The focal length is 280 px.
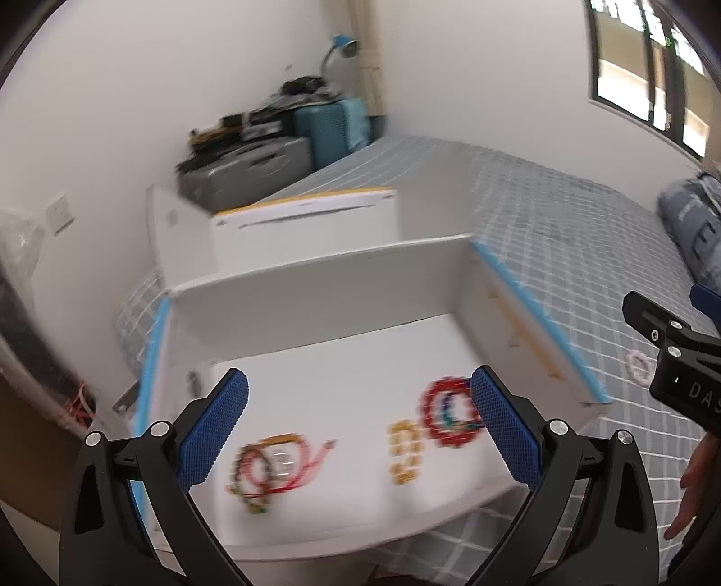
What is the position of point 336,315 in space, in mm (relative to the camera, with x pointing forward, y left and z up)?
(311, 25, -22)

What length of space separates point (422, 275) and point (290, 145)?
78.8 cm

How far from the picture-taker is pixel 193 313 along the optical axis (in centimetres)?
25.2

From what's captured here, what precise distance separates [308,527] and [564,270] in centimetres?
60.2

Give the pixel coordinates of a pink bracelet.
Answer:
(640,366)

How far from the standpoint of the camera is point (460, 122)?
101.4 cm

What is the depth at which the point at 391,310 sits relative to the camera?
331 millimetres

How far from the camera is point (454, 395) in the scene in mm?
270

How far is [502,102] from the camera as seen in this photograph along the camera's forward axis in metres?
0.850

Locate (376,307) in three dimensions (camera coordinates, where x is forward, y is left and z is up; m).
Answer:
(0.320, -0.019, -0.013)

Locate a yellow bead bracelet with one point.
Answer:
[403, 449]

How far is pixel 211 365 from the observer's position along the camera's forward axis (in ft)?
0.984

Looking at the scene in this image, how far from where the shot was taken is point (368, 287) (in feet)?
0.975

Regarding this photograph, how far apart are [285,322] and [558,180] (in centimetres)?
114.9

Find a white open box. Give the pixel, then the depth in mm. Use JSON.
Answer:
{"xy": [316, 289], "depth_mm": 280}

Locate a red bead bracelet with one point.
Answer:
[444, 417]

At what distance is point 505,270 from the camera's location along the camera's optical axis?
0.814ft

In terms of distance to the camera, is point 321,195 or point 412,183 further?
point 321,195

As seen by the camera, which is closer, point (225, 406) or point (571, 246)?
point (225, 406)

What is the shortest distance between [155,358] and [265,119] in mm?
971

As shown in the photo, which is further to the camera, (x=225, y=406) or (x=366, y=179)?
(x=366, y=179)
